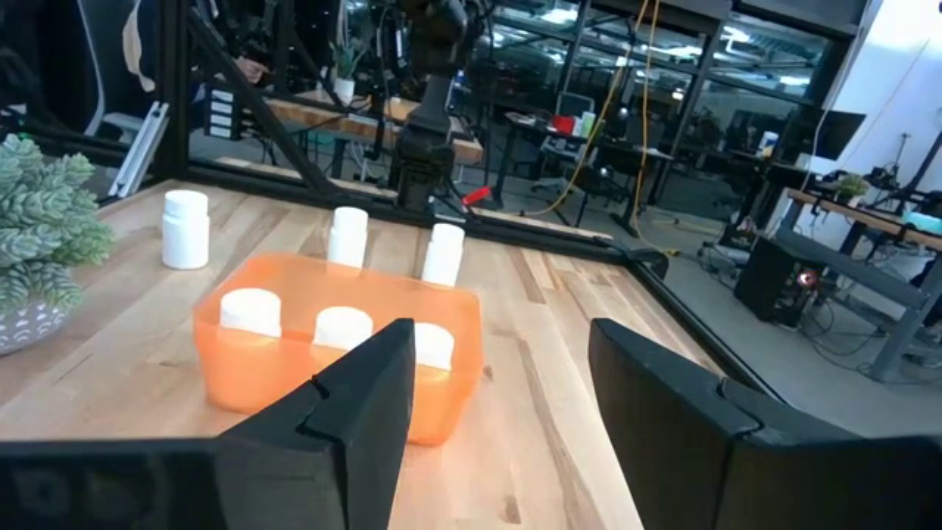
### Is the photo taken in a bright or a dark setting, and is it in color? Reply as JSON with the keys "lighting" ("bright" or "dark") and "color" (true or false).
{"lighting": "bright", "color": true}

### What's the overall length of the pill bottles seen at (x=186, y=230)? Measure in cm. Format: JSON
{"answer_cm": 7.8}

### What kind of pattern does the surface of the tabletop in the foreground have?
It has a wood-grain pattern made up of light-brown strips in varying shades.

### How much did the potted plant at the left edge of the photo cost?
I can't tell the plant's price from a photo.

